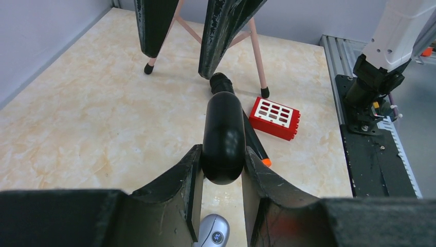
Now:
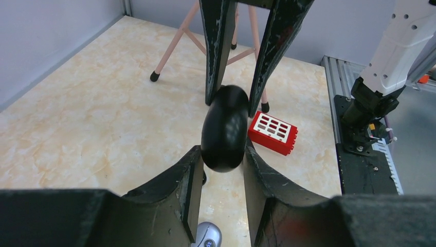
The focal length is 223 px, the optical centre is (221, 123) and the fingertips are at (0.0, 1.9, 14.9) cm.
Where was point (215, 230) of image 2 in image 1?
[222, 222]
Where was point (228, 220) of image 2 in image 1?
[235, 210]
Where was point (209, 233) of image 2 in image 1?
[216, 225]
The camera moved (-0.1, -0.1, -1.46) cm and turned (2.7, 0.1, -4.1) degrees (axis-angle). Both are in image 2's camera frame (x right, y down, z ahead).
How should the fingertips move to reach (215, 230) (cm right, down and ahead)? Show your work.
In image 1: (222, 222)
Lens distortion: small
With the camera's turn undone = (222, 222) rotated by (-2.7, -0.1, 4.1) degrees = (214, 235)
Disparity in y = 235 − 230 = 5 px, too small to triangulate
Depth ≈ 33.8 cm
Right of the camera ≈ -1.0 cm
Down from the camera ≈ 16.4 cm
From the fingertips = (right, down, depth) − fingertips = (-1.0, 16.4, 33.8) − (0.0, 1.9, 14.9) = (-1.0, 14.5, 18.9) cm
Would closing now pinch that exact spot? no
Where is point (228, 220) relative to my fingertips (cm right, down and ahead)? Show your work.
In image 1: (235, 210)
Lens distortion: small
With the camera's turn undone = (235, 210) rotated by (-2.7, -0.1, 4.1) degrees = (228, 223)
Disparity in y = 223 − 220 = 3 px, too small to triangulate
Depth ≈ 37.5 cm
Right of the camera = (x − centre x) × depth ÷ focal length = (228 − 221) × 37.5 ÷ 223 = 1.2 cm
Down from the camera = (y − centre y) × depth ÷ focal length = (220 − 123) × 37.5 ÷ 223 = 16.3 cm
From the fingertips = (right, down, depth) − fingertips = (1.2, 16.3, 37.5) − (0.0, 1.9, 14.9) = (1.2, 14.4, 22.6) cm
Would closing now pinch that exact spot? no
